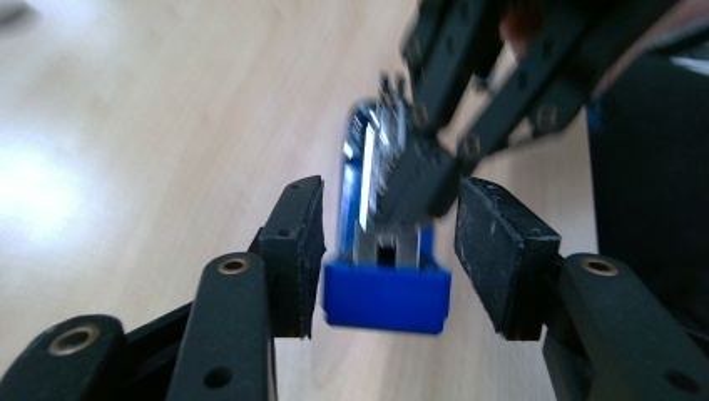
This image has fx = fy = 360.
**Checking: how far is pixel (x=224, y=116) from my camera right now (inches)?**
10.1

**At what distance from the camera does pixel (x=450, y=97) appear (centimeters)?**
12.1

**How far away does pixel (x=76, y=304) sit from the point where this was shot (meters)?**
0.193

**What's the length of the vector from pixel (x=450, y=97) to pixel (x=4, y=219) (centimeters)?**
27.3

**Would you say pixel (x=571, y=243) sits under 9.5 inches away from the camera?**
Yes

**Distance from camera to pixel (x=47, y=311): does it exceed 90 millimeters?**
Yes

